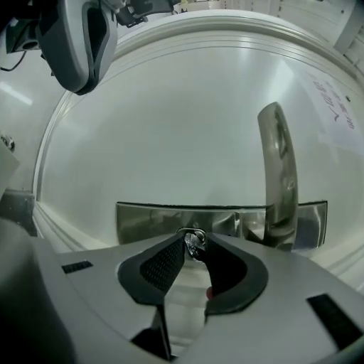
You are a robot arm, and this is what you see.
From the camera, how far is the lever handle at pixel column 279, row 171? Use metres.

roughly 0.057 m

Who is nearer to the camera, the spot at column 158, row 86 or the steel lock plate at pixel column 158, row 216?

the steel lock plate at pixel column 158, row 216

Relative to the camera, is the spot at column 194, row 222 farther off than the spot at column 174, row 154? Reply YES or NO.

NO

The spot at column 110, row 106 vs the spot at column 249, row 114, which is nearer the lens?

the spot at column 249, row 114

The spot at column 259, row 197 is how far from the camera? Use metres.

roughly 0.113 m

